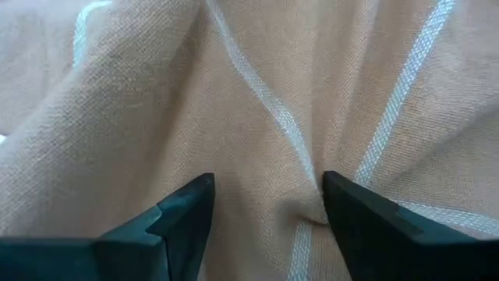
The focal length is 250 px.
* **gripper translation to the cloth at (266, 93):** 0 cm to the left, then 4 cm up, then 2 cm forward
